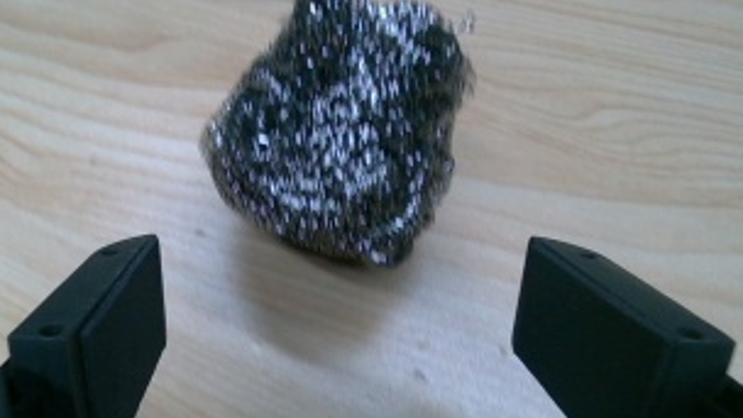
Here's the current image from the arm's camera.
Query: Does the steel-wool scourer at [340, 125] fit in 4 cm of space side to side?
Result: No.
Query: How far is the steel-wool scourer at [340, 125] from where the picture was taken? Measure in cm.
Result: ~10.9 cm.
